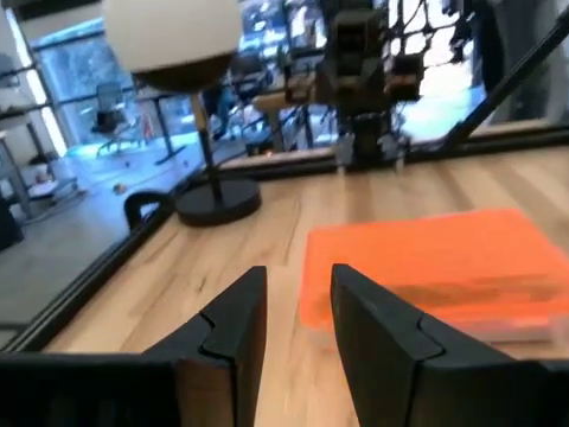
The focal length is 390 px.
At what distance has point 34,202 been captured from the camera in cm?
380.8

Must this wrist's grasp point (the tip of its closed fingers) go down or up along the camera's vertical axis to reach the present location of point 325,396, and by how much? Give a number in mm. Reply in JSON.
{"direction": "down", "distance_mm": 120}

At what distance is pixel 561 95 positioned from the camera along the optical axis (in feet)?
4.839

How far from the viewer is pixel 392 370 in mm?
67

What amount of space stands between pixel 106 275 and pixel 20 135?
176.76 inches

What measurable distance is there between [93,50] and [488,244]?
5620mm

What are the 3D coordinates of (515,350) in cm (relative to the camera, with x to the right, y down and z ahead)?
(17.9, 10.7, 30.4)

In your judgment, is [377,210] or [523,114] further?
[523,114]

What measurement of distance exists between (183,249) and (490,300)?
409 mm

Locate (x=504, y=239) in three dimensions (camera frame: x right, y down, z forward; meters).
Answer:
(0.187, 0.022, 0.334)

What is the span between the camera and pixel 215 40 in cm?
52.7

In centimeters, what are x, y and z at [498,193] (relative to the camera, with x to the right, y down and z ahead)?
(30.2, -2.8, 55.5)

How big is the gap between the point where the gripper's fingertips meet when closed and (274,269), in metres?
0.363

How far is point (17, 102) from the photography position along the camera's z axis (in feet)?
12.947

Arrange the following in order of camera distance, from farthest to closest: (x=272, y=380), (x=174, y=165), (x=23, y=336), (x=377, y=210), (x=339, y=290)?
(x=174, y=165) > (x=377, y=210) > (x=23, y=336) > (x=272, y=380) > (x=339, y=290)

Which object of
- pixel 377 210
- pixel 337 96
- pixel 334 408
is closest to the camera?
pixel 334 408

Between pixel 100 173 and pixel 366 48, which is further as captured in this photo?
pixel 100 173

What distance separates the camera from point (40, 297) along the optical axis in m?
2.212

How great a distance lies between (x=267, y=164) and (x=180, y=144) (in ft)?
14.553

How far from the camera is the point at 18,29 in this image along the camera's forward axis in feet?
15.079

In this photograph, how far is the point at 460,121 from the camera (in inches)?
27.73

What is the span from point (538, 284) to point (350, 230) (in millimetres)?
162

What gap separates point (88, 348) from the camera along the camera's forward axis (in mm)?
388

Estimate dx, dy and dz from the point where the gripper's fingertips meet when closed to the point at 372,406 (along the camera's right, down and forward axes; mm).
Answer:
(13, 18, -33)

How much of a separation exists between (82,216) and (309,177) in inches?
129.97

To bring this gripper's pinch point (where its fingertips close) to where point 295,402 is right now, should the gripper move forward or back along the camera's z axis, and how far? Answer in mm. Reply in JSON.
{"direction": "forward", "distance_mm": 181}
